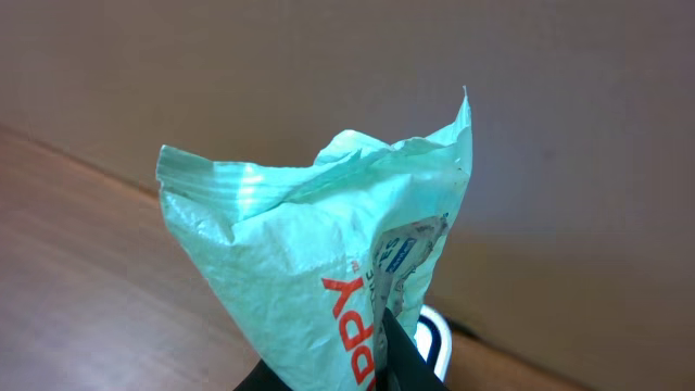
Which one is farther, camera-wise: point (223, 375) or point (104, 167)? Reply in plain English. For point (223, 375) versus point (104, 167), the deeper object is point (104, 167).
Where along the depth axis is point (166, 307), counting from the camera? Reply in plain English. Point (166, 307) lies at roughly 32.6 cm from the camera.
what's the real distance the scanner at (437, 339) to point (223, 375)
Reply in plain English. The scanner at (437, 339) and point (223, 375) are 17.7 cm apart.
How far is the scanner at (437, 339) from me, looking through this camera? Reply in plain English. From the lens, the scanner at (437, 339) is about 24.4 cm away.
